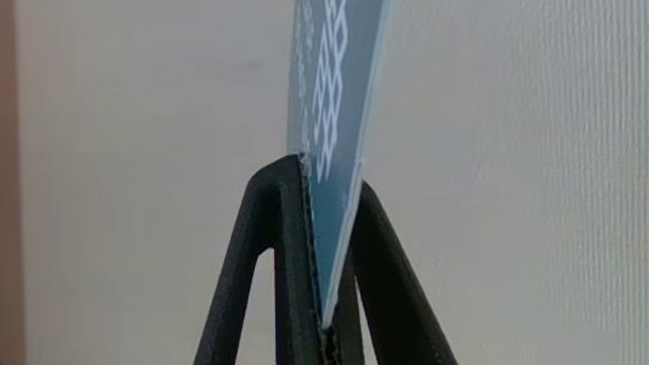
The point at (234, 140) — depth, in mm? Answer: 308
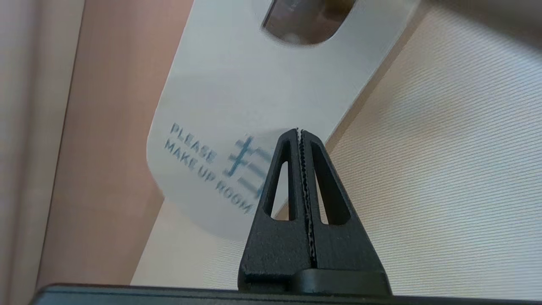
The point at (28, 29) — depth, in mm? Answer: 365
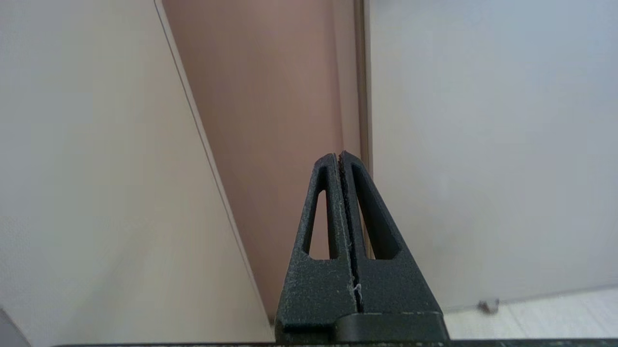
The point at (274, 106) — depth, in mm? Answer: 598
